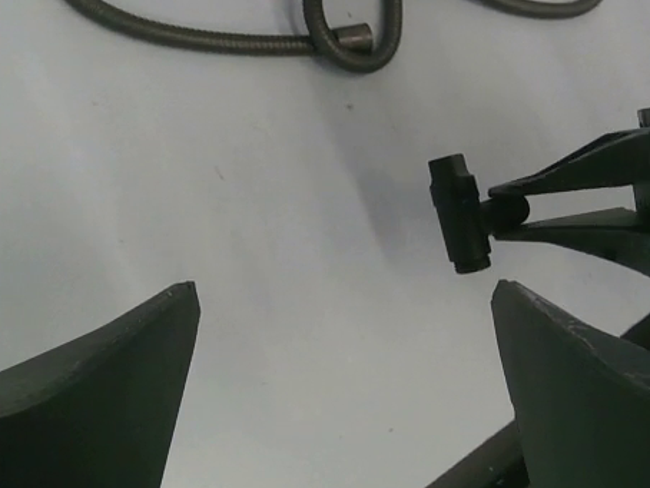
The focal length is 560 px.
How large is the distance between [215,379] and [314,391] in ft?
0.198

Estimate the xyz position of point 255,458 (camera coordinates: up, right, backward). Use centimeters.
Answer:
(-12.2, -3.9, -32.6)

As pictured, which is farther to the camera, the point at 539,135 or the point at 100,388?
the point at 539,135

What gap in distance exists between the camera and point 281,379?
0.338 metres

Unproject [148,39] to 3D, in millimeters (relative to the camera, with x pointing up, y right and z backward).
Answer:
(124, -107, -336)

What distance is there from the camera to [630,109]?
0.491 m

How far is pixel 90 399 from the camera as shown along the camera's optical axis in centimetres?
10.4

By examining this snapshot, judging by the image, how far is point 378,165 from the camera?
15.16 inches

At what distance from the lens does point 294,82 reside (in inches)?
14.62

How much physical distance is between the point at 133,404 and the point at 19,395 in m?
0.033

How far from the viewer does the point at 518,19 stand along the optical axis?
0.456 meters

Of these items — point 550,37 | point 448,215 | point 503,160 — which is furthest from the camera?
point 550,37

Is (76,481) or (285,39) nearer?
(76,481)

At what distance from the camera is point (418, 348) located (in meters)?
0.375

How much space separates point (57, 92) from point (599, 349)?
1.026 feet

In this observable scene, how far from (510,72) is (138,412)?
412 millimetres

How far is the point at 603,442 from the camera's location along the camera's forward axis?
0.092m

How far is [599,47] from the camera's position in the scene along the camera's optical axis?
1.602 feet

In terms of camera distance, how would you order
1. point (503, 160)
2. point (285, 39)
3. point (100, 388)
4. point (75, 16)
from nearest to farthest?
point (100, 388) < point (75, 16) < point (285, 39) < point (503, 160)

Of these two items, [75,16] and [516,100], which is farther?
[516,100]

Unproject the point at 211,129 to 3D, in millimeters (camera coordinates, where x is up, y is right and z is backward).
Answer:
(71, -70, -345)

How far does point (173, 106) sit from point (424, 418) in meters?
0.254

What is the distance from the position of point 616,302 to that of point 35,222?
422mm
